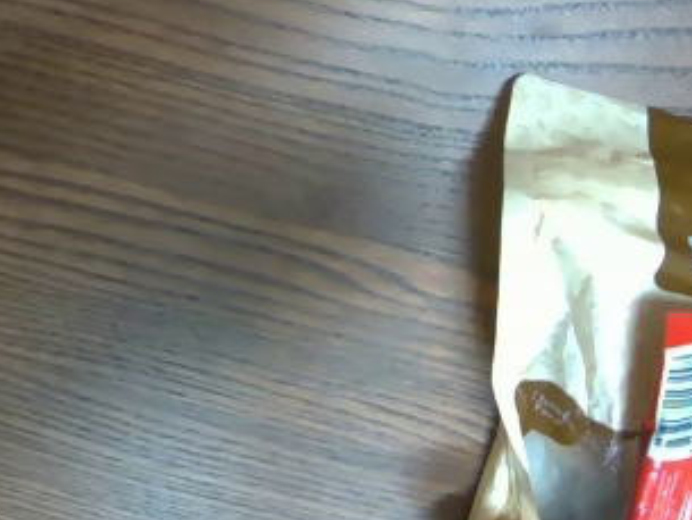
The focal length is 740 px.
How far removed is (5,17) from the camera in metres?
0.216

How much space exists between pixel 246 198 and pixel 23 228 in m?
0.075

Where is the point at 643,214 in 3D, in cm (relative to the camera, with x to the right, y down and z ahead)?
(8.4, -1.3, 21.7)

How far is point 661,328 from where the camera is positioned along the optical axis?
21.5 cm

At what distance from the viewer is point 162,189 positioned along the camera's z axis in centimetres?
23.4

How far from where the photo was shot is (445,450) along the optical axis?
0.876 ft

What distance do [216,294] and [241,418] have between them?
4.6 cm

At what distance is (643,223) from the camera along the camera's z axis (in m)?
0.216

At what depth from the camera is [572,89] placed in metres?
0.235

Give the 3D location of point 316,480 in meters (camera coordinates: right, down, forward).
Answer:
(-0.011, 0.078, 0.267)

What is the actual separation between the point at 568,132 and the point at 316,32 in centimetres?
8.4

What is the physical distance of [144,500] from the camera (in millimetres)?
266

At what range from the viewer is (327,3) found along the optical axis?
22.2 centimetres

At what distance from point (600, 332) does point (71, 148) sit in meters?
0.171

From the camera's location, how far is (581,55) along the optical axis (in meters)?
0.232

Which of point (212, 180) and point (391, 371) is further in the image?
point (391, 371)

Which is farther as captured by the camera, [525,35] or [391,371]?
[391,371]

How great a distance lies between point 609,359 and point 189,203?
0.136m

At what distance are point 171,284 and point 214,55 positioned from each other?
77 millimetres

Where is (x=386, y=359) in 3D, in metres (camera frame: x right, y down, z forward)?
(0.013, 0.034, 0.256)

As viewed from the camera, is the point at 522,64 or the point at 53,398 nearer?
the point at 522,64
